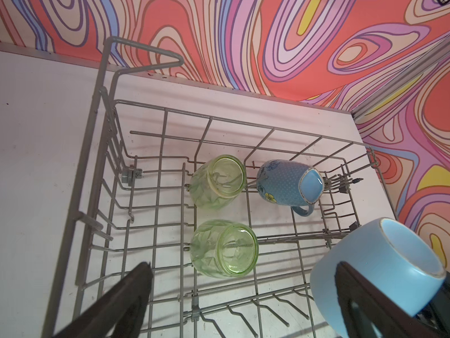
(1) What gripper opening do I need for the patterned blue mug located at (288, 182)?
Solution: 73 millimeters
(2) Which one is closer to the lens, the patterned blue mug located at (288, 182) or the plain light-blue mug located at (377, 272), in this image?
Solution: the plain light-blue mug
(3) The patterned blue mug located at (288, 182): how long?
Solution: 115 millimeters
